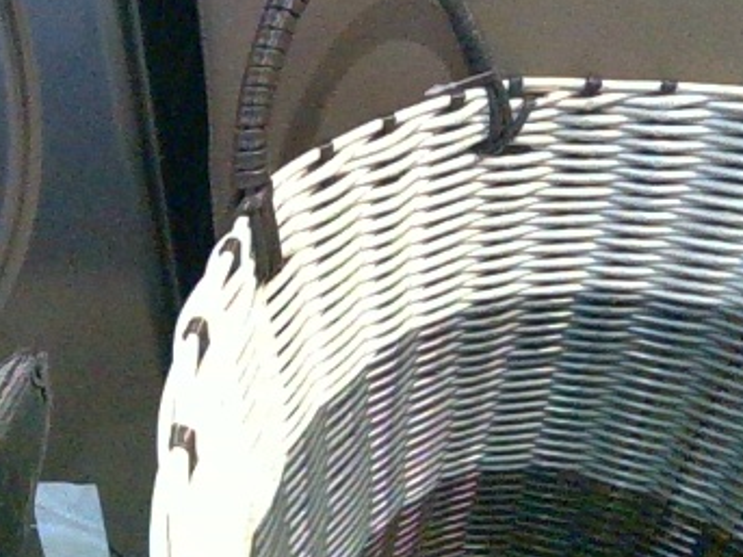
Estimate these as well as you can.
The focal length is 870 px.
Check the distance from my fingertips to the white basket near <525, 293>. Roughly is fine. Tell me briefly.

35 cm.

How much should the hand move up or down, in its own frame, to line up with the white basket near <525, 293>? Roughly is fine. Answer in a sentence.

You'd move 20 cm down.

